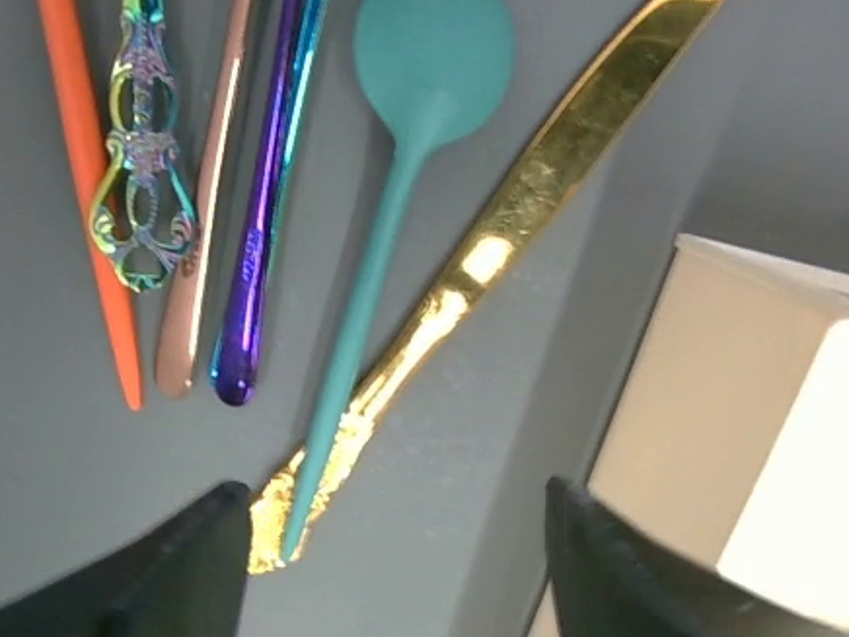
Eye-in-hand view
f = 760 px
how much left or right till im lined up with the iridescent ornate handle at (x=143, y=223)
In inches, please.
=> That's 2.5 inches left.
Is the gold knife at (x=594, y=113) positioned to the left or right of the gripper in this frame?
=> My answer: right.
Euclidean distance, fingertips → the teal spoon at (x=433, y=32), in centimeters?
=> Estimated at 11.4 centimeters.
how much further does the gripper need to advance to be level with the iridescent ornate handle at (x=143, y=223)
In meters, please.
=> Approx. 0.074 meters.
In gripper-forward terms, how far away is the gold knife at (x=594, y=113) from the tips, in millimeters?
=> Still 114 millimeters.
